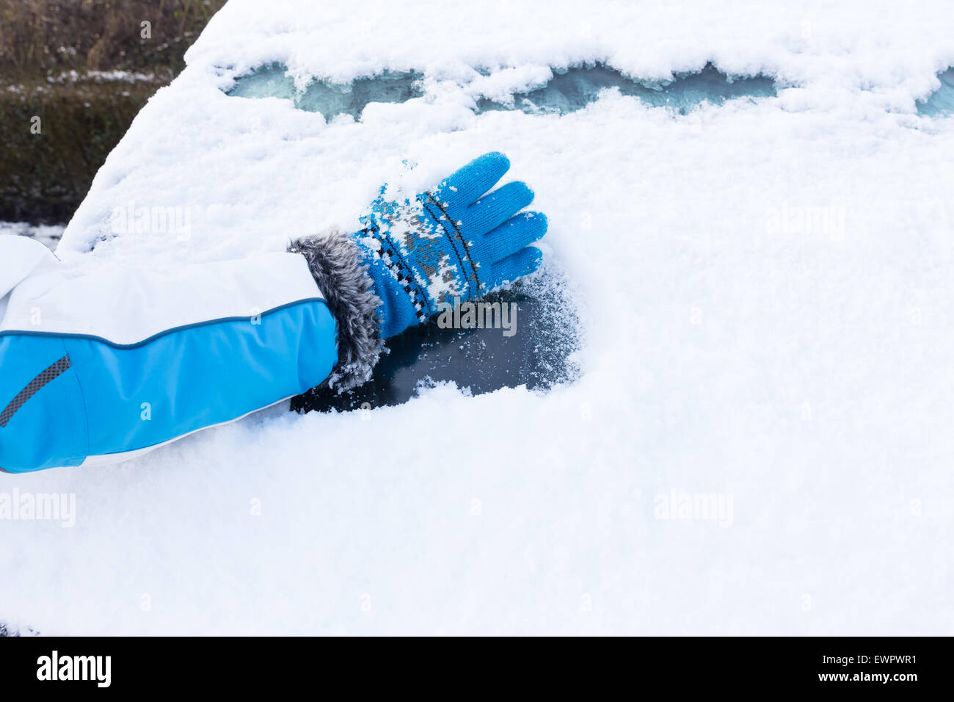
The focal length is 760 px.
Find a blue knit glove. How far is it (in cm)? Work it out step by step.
Location: (449, 244)
Endpoints: (375, 286), (531, 196)
Span in the image = sqrt((531 - 375)^2 + (286 - 196)^2) = 180 px
Physical span ≈ 18.4 cm
Depth = focal length * physical span / span in the image = 760 * 18.4 / 180 = 77.7 cm
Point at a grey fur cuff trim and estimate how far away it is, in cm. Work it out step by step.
Location: (346, 305)
Endpoints: (328, 234), (365, 381)
Span in the image = sqrt((365 - 328)^2 + (381 - 234)^2) = 152 px
Physical span ≈ 14.7 cm
Depth = focal length * physical span / span in the image = 760 * 14.7 / 152 = 73.5 cm
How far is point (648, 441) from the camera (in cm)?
68.3
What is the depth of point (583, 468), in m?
0.671
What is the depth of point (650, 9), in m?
1.065
